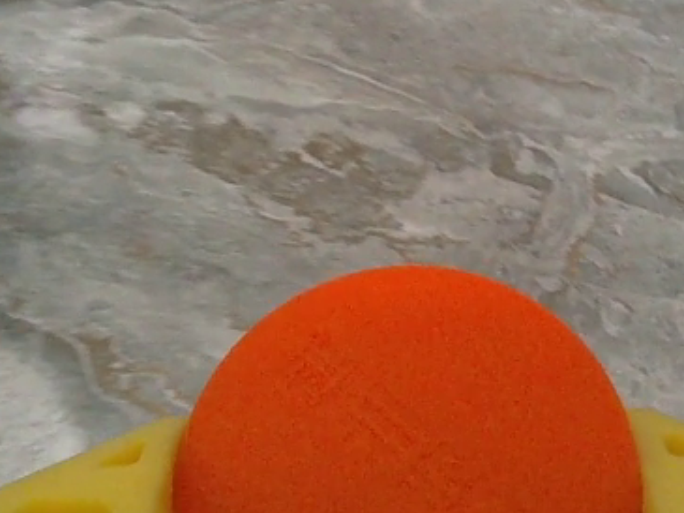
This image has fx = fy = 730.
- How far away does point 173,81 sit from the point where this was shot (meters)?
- Its depth is about 0.317 m.
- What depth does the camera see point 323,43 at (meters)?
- About 0.315 m from the camera.
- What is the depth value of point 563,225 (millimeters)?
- It's about 270 mm away.
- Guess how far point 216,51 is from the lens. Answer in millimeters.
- Around 321 mm.
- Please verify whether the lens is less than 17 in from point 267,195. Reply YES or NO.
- YES
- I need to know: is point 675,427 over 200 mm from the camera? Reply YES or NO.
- NO
